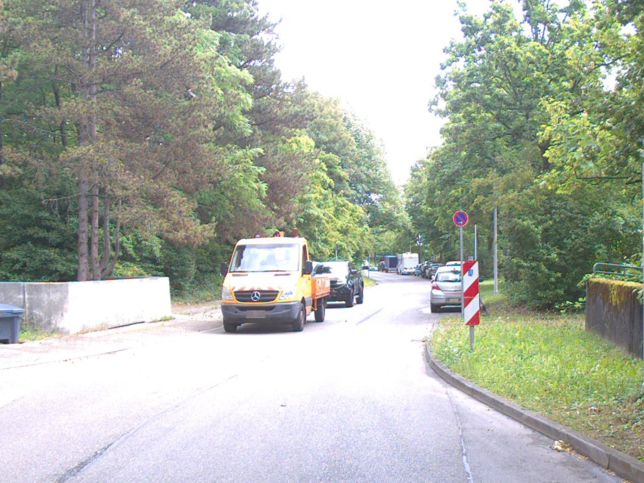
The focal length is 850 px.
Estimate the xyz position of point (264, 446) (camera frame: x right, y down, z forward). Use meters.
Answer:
(-0.50, 1.68, 7.37)

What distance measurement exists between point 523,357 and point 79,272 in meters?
19.0

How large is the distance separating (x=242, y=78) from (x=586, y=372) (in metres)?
23.8

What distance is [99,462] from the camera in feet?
22.9

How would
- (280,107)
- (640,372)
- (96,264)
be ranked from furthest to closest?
(280,107)
(96,264)
(640,372)

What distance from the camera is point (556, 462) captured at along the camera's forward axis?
6670 millimetres

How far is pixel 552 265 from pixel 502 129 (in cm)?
708

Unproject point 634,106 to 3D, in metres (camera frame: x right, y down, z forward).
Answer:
(2.59, -1.08, 6.91)

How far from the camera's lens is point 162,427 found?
327 inches

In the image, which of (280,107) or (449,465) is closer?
(449,465)

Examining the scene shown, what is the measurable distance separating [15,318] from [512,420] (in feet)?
35.0

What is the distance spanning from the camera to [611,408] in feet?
27.0

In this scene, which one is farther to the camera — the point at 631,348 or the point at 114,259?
the point at 114,259

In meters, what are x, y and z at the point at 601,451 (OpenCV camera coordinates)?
(2.22, 1.59, 6.56)

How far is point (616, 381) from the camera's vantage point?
9.76 metres

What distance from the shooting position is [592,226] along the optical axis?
2192cm

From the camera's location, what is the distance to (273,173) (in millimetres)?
40443

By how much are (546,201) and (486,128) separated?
4.49 meters

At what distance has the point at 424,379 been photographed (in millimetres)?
11937

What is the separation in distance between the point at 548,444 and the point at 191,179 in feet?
64.3

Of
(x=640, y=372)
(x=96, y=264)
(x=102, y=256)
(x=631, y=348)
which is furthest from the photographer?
(x=102, y=256)

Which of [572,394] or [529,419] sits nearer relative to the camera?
[529,419]

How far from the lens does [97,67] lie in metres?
25.8
